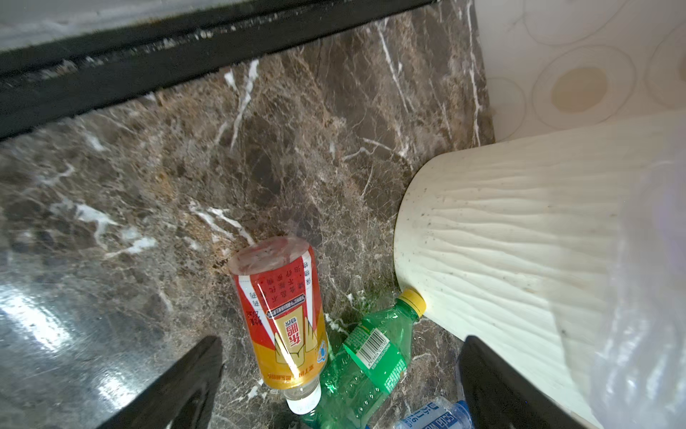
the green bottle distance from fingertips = 15.6 cm
